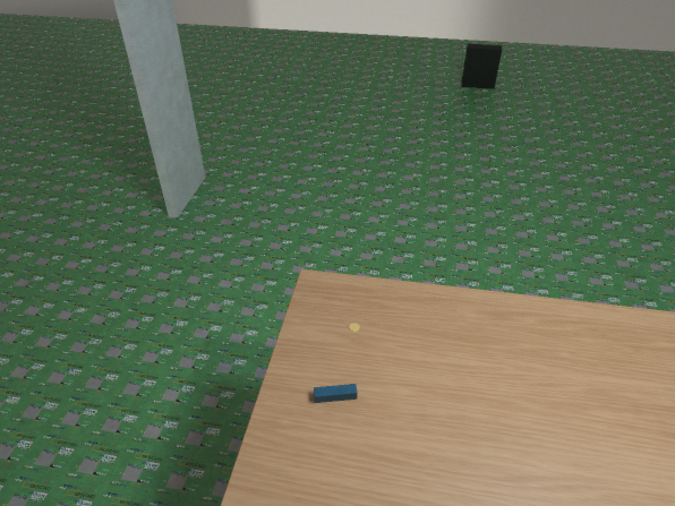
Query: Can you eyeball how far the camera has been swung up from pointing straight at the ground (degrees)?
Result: 50
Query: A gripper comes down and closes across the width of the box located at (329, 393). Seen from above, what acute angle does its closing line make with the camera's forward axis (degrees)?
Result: 6
